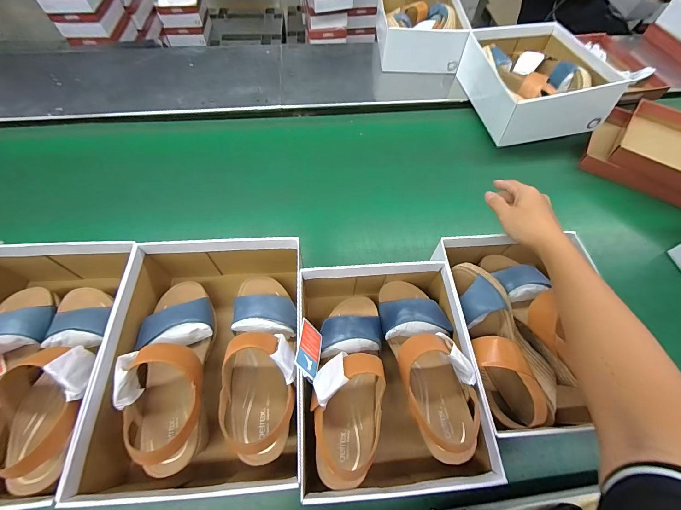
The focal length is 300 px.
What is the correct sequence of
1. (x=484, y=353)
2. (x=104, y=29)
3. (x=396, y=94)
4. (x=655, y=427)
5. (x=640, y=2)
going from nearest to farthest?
(x=655, y=427) < (x=484, y=353) < (x=396, y=94) < (x=104, y=29) < (x=640, y=2)

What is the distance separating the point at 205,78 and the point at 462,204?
0.731 m

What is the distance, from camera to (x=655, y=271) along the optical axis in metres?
0.557

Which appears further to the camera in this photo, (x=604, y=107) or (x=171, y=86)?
(x=171, y=86)

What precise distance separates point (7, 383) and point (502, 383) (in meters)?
0.599

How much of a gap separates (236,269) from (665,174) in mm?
842

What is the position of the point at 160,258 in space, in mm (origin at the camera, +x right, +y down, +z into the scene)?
(-286, 6, 478)

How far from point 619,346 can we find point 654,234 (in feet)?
1.646

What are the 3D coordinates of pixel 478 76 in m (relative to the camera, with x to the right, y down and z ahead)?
(0.329, -0.426, 0.719)

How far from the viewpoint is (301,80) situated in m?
0.799

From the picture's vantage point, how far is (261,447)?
0.311m

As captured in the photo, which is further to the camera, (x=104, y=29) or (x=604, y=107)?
(x=104, y=29)

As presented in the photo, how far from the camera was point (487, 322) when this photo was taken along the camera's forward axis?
17.35 inches

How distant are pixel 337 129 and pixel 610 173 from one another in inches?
23.71

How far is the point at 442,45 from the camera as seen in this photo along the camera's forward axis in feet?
2.580

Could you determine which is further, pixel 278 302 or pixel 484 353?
pixel 278 302

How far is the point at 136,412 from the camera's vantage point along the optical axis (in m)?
0.350

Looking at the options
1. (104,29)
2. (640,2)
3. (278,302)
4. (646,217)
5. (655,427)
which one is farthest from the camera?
(640,2)

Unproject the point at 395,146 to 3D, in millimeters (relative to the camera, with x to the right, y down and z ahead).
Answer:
(133, -263, 728)

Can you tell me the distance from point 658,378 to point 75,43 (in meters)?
2.242

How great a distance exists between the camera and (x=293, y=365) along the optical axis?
0.358 meters

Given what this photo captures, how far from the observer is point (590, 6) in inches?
54.11

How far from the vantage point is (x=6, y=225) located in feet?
2.833
